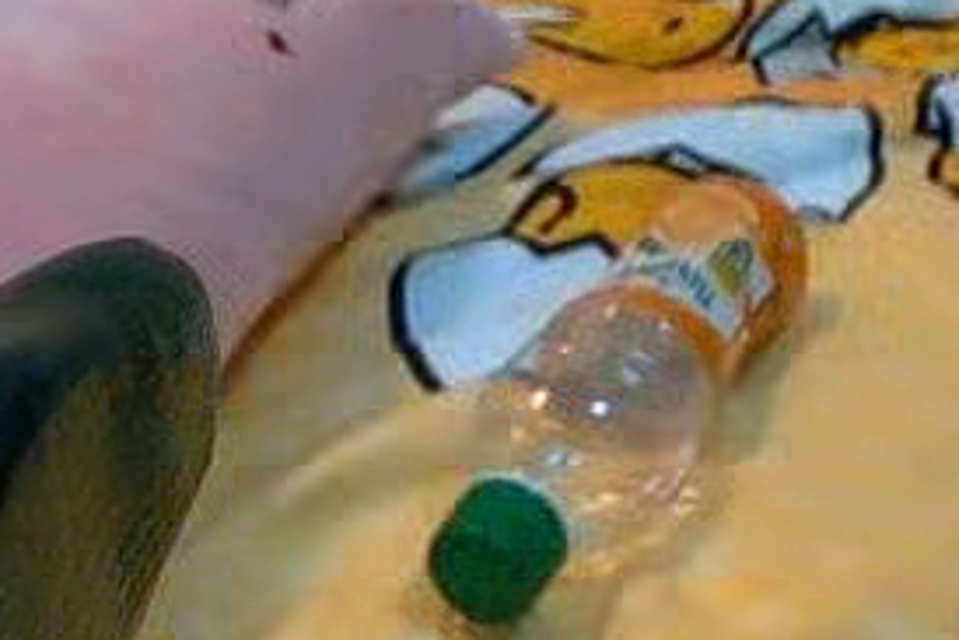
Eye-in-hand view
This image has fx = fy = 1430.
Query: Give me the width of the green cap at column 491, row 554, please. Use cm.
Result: 2.8 cm
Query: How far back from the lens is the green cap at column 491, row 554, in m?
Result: 0.337 m
